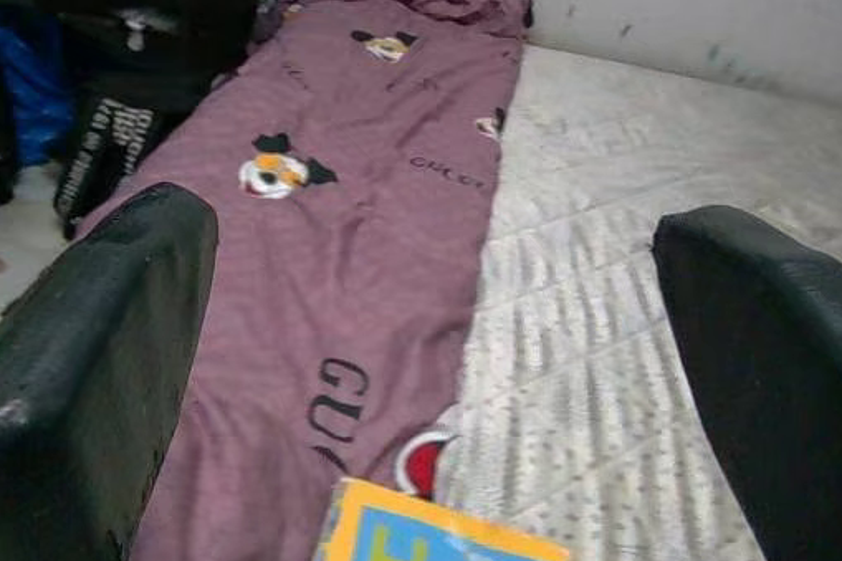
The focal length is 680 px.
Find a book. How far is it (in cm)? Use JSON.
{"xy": [434, 555], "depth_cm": 43.9}
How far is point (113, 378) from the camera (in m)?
0.065
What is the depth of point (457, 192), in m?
0.829
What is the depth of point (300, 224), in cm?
73.4
